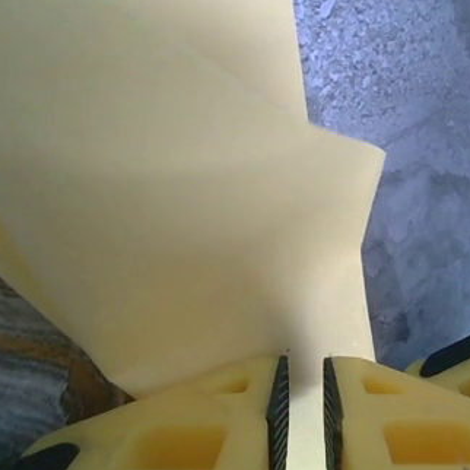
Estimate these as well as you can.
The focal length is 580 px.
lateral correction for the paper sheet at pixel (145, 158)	left
